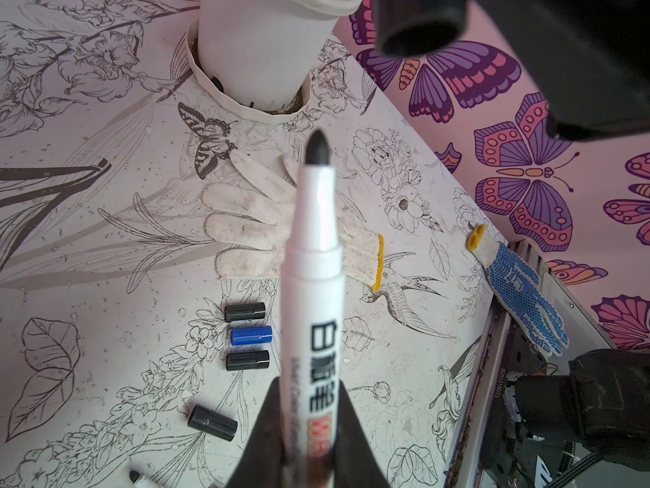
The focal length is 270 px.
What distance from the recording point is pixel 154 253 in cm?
22.4

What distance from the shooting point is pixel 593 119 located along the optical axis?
0.069 metres

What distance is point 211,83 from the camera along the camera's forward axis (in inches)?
11.64

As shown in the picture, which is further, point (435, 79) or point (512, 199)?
point (512, 199)

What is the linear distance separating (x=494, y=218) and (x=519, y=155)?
0.121 meters

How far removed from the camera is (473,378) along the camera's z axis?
1.182ft

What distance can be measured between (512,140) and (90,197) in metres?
0.588

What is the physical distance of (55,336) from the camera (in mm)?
175

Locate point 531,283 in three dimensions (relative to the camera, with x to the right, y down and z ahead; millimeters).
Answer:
(354, 63, 496)

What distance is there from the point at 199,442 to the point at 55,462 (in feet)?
0.268

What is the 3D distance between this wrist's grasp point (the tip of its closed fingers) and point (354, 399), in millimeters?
199

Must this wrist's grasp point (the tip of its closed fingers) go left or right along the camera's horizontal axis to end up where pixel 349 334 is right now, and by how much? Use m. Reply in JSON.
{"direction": "right", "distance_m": 0.031}

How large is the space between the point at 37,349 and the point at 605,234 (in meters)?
0.732

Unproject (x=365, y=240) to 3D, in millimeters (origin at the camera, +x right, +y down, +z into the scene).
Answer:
(48, -5, 339)

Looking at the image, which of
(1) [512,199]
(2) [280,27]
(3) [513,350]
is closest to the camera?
(2) [280,27]

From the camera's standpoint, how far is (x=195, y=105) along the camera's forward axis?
29.7 centimetres

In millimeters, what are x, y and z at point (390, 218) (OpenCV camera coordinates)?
(91, -35, 393)

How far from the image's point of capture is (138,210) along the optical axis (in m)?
0.229

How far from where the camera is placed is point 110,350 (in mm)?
188

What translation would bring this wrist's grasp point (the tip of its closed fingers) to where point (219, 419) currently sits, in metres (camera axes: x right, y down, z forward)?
(-0.072, 0.071, 0.102)

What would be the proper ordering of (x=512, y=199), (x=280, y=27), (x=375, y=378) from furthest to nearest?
(x=512, y=199), (x=375, y=378), (x=280, y=27)

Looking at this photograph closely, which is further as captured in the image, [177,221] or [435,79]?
[435,79]

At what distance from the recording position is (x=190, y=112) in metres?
0.291

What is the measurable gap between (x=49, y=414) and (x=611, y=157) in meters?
0.683

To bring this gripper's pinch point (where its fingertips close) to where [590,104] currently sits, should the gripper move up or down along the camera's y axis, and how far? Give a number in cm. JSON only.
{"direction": "up", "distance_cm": 7.9}

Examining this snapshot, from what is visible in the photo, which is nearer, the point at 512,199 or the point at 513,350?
the point at 513,350

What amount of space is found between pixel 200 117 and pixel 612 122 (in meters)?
0.325
